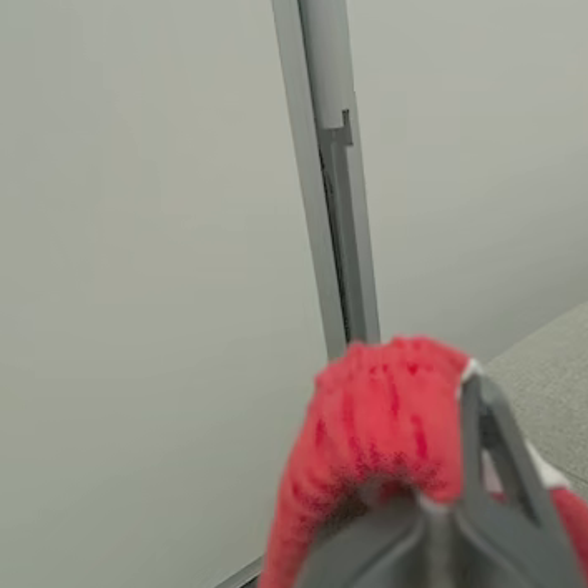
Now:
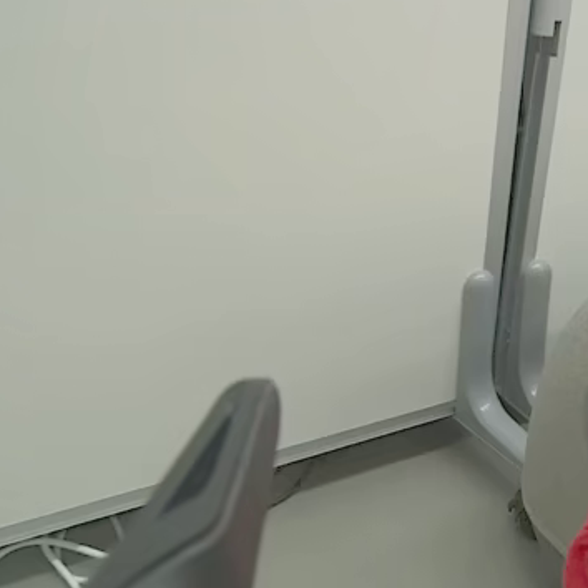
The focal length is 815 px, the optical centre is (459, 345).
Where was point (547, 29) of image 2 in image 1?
[335, 120]
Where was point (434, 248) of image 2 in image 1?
[271, 372]
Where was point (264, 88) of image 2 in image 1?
[34, 274]
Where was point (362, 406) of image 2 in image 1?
[236, 550]
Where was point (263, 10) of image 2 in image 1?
[9, 194]
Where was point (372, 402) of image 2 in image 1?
[246, 543]
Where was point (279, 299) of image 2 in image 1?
[114, 480]
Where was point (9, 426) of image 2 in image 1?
out of view
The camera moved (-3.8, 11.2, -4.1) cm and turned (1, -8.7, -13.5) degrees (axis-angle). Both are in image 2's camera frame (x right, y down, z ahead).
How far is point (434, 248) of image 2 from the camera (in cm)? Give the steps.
Match in image 1: (271, 372)
Lens distortion: small
With the camera's turn undone = (271, 372) rotated by (-1, 8.7, 13.5) degrees = (394, 356)
Shift in y = 356 - 248 = 108 px
Pixels from centre = 356 - 345 = 11 px
Depth = (focal length * move down - pixels from centre * move ahead) / shift = (815 * 11.2 - 11 * (-4.1)) / 108 = (9128 - (-45.1)) / 108 = 9173.1 / 108 = 84.9 cm
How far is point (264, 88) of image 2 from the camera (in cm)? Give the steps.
Match in image 1: (34, 274)
Lens distortion: small
With the camera's turn undone = (34, 274) rotated by (-1, 8.7, 13.5) degrees = (205, 215)
Shift in y = 215 - 88 = 127 px
Pixels from centre = 215 - 345 = -130 px
Depth = (focal length * move down - pixels from centre * move ahead) / shift = (815 * 11.2 - (-130) * (-4.1)) / 127 = (9128 - 533) / 127 = 8595 / 127 = 67.7 cm
